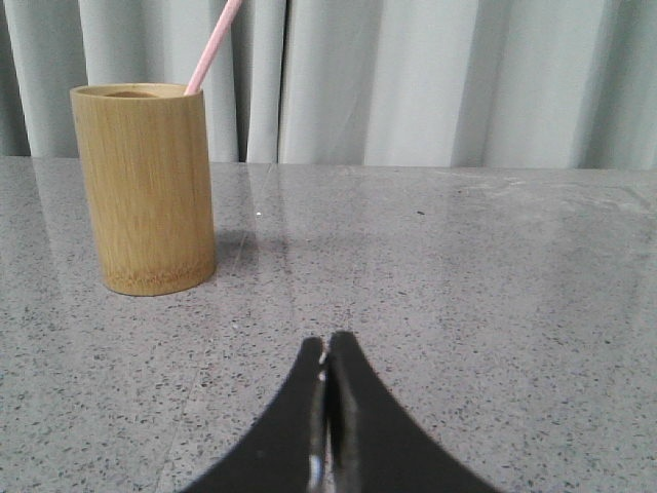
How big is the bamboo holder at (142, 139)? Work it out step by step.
Actual size ≈ 14.8 cm
Edge pixels: (136, 84), (153, 294)
Size in pixels = √((153 − 136)² + (294 − 84)²) = 211 px
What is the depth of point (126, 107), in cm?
28.8
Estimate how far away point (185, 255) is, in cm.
33.6
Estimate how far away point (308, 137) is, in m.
0.672
